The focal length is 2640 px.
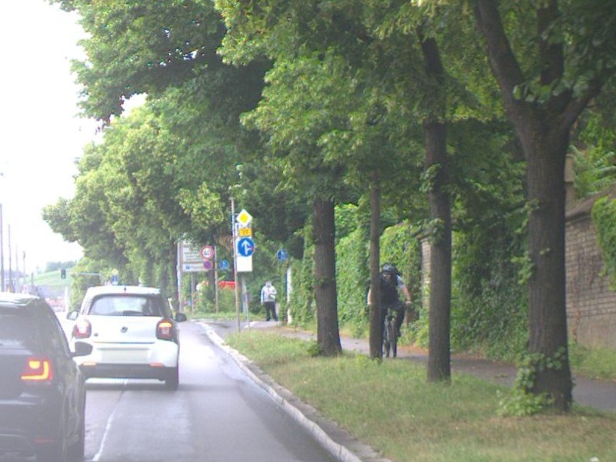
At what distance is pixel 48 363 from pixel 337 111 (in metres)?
18.8

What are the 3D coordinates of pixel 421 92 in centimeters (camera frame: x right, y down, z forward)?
(144, -174, 3363)

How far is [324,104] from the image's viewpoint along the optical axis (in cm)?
3841

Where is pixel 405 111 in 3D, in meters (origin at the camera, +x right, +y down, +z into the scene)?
(1.39, -1.70, 38.10)

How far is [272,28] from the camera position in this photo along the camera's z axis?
3813cm

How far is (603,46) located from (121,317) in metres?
16.1

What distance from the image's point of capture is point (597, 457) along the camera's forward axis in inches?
745

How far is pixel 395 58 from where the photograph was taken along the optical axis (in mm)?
31993

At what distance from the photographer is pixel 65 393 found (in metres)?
19.2

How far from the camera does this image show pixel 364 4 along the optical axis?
29778mm

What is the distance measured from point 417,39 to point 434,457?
1058 centimetres

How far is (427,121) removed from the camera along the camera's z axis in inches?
1485

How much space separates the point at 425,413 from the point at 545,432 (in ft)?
11.8

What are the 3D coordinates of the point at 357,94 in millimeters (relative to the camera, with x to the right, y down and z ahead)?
(696, -1933, 37875)

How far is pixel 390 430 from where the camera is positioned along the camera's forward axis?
2377 centimetres

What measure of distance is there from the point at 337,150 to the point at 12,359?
81.3 ft

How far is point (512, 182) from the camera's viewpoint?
46806 mm
